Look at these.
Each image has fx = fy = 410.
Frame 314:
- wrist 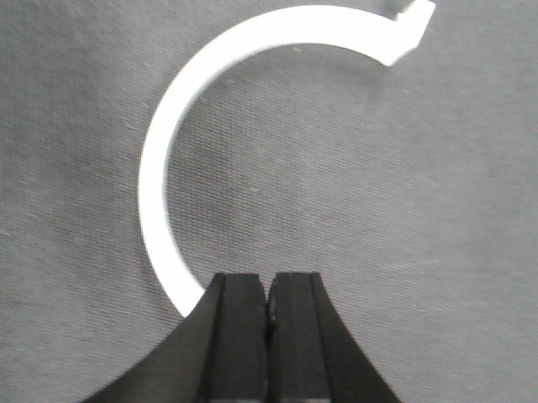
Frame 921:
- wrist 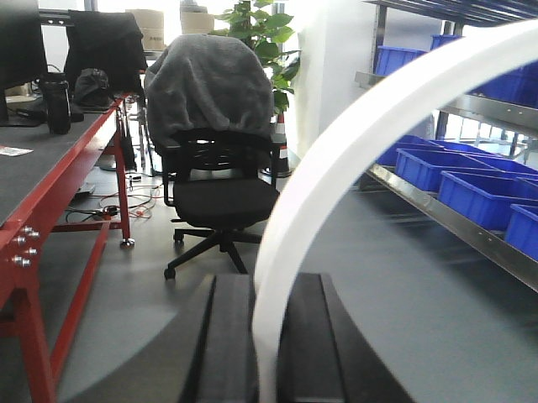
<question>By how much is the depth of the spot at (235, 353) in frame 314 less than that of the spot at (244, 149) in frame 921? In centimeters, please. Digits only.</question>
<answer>218</answer>
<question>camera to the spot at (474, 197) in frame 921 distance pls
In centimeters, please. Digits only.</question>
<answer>186</answer>
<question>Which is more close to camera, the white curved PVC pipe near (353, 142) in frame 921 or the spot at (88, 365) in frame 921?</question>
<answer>white curved PVC pipe near (353, 142) in frame 921</answer>
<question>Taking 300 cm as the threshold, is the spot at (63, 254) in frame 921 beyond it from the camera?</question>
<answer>no</answer>
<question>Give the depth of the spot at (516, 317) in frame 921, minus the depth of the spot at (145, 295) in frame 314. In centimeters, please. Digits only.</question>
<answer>161</answer>
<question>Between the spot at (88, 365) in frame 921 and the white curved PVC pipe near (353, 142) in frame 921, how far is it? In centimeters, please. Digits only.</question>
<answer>170</answer>
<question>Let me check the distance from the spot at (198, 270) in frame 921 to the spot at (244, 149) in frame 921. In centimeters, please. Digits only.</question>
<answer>68</answer>
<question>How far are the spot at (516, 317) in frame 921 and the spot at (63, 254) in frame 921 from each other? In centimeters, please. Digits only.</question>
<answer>220</answer>
